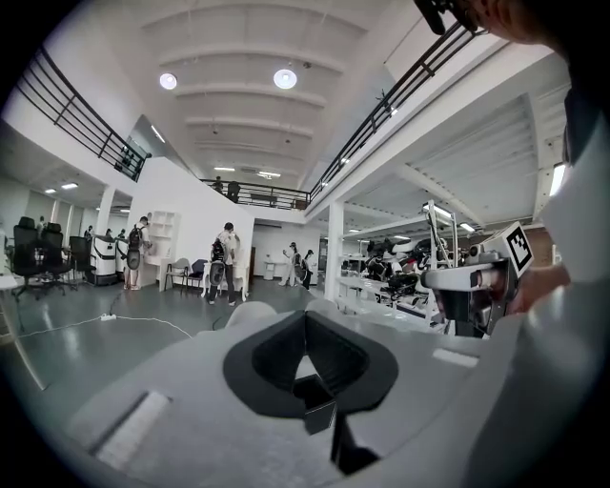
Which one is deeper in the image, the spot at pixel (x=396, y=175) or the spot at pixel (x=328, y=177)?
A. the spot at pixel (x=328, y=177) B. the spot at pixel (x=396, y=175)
A
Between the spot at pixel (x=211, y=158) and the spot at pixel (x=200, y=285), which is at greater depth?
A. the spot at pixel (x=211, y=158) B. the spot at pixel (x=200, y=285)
A
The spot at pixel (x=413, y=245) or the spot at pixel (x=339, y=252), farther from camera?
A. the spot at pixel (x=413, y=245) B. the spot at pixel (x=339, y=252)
B
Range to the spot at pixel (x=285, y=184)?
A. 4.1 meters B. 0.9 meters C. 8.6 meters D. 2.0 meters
C
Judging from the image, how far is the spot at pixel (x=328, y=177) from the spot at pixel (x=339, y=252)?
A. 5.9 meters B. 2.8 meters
B
